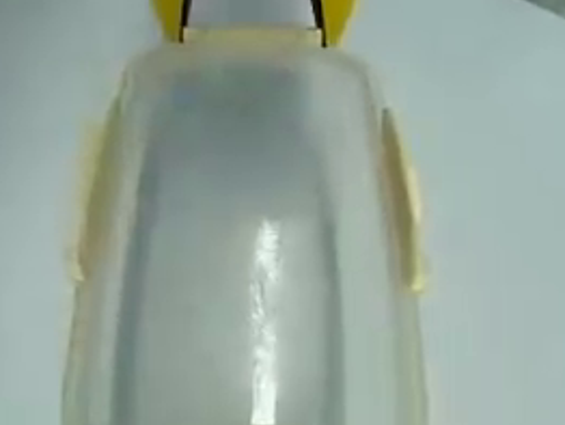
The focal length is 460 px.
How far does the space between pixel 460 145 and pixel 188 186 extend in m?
0.234

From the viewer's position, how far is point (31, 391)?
0.187 meters

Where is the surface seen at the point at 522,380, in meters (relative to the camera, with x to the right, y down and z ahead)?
(0.154, 0.100, 0.243)

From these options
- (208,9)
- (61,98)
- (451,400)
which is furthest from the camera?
(208,9)

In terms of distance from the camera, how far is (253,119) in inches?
7.94

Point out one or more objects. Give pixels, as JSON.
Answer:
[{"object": "container", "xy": [246, 266]}]

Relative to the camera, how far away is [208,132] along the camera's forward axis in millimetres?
197

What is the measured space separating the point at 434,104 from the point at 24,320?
1.086 ft

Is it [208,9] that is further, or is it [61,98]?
[208,9]

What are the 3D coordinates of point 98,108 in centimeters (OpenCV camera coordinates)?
(-12.2, -7.3, 28.4)

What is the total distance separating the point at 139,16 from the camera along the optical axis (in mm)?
344

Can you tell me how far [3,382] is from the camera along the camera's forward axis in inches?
7.29

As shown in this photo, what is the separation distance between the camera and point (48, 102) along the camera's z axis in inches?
11.03

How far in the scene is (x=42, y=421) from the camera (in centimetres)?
18.1

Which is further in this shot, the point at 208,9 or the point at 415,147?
the point at 208,9

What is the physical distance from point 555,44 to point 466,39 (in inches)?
7.35

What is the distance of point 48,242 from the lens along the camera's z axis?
0.229 m

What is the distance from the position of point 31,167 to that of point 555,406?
37.0cm
